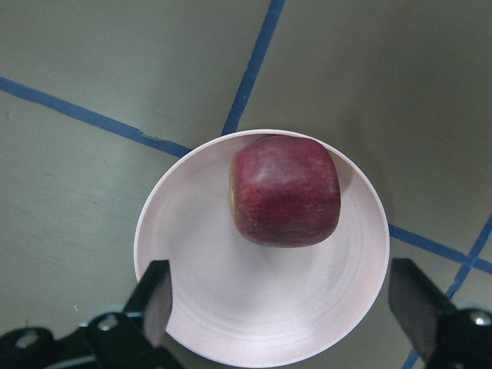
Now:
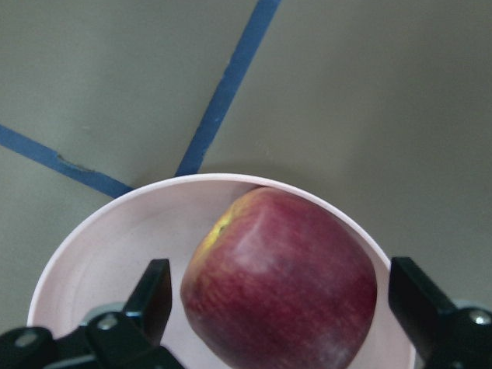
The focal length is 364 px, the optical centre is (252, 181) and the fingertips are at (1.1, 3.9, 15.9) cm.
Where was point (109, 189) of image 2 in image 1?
[176, 152]
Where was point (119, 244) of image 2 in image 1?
[185, 188]
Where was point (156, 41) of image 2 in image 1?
[200, 49]
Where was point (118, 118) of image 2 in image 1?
[179, 102]
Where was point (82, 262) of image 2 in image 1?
[164, 201]
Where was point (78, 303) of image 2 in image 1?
[161, 231]
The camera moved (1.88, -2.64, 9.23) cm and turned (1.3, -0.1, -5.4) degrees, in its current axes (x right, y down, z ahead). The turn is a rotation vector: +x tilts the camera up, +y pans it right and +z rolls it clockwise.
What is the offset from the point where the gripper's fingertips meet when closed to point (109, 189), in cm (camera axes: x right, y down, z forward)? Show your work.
In image 1: (176, 152)
Lens distortion: small
With the camera's turn undone = (176, 152) rotated by (-1.3, 0.1, 5.4) degrees = (179, 153)
Parallax in x = 179 - 109 = 70 px
Pixels from centre = 179 - 252 = -73 px
Depth = (focal length * move right - pixels from centre * move ahead) / parallax = (364 * 1.88 - (-73) * 9.23) / 70 = (684.32 - (-673.79)) / 70 = 1358.11 / 70 = 19.4 cm
Right of the camera = (x - centre x) * depth / focal length = (109 - 252) * 19.4 / 364 = -7.6 cm
Down from the camera = (y - centre y) * depth / focal length = (189 - 181) * 19.4 / 364 = 0.4 cm
From the fingertips = (right, down, depth) - fingertips = (-7.6, 0.4, 19.4) - (1.1, 3.9, 15.9) = (-8.7, -3.5, 3.5) cm
Would the fingertips close on that exact spot? no
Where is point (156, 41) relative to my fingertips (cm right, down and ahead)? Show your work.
In image 1: (200, 49)
Lens distortion: small
With the camera's turn undone = (200, 49) rotated by (-1.3, 0.1, 5.4) degrees = (213, 54)
Parallax in x = 213 - 156 = 57 px
Pixels from centre = 213 - 252 = -39 px
Depth = (focal length * move right - pixels from centre * move ahead) / parallax = (364 * 1.88 - (-39) * 9.23) / 57 = (684.32 - (-359.97)) / 57 = 1044.29 / 57 = 18.3 cm
Right of the camera = (x - centre x) * depth / focal length = (156 - 252) * 18.3 / 364 = -4.8 cm
Down from the camera = (y - centre y) * depth / focal length = (41 - 181) * 18.3 / 364 = -7.0 cm
From the fingertips = (right, down, depth) - fingertips = (-4.8, -7.0, 18.3) - (1.1, 3.9, 15.9) = (-5.9, -10.9, 2.4) cm
Would the fingertips close on that exact spot? no
